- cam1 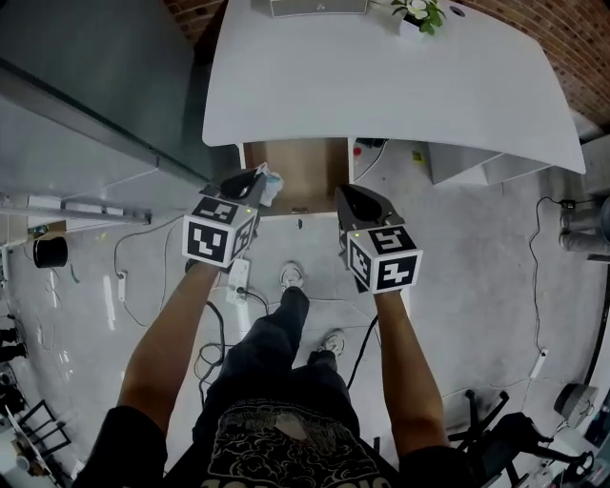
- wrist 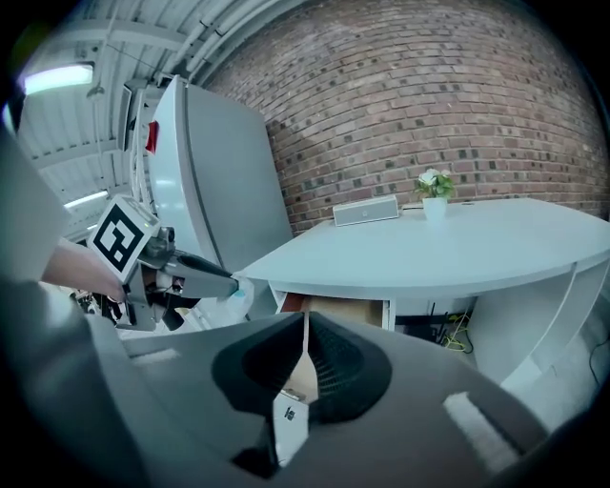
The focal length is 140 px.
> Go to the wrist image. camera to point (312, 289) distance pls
around 329 mm
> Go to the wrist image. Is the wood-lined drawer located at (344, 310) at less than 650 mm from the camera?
yes
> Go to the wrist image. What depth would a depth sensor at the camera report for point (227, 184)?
around 497 mm
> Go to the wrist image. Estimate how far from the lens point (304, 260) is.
around 322 mm
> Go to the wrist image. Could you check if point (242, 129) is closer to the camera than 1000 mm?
yes
